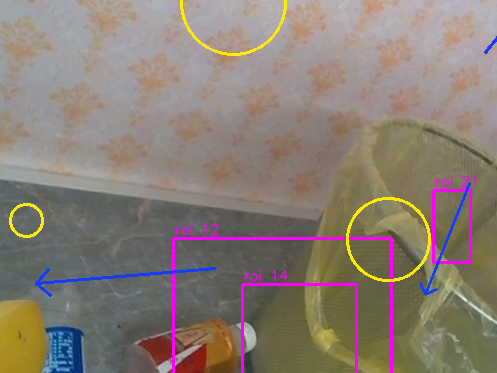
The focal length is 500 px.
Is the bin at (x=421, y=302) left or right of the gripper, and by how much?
93 millimetres to the right

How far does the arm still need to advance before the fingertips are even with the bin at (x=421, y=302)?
About 181 millimetres

